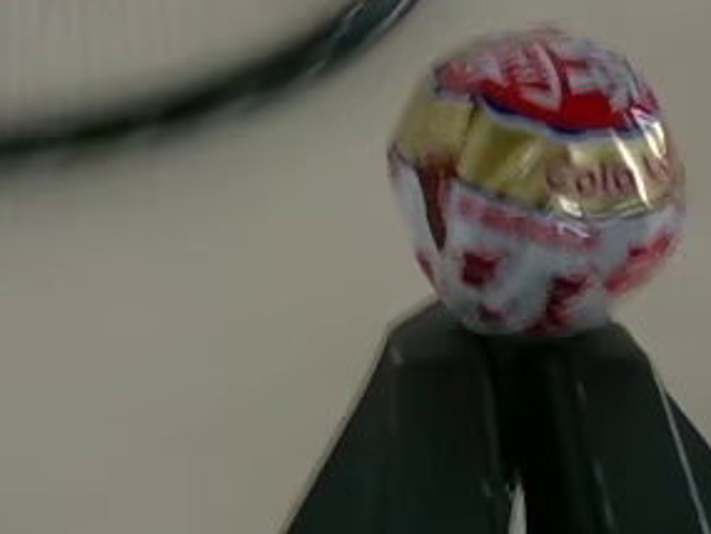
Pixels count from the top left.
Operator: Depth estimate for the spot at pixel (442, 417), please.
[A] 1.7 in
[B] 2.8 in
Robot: B
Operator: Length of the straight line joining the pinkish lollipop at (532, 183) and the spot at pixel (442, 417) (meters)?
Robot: 0.019 m.
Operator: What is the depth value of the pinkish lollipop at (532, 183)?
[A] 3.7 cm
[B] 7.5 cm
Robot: B
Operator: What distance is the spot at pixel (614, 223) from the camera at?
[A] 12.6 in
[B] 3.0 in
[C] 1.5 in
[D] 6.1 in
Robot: B
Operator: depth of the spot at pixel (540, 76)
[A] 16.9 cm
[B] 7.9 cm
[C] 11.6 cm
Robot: B
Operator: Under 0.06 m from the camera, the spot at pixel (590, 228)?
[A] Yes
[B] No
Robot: B
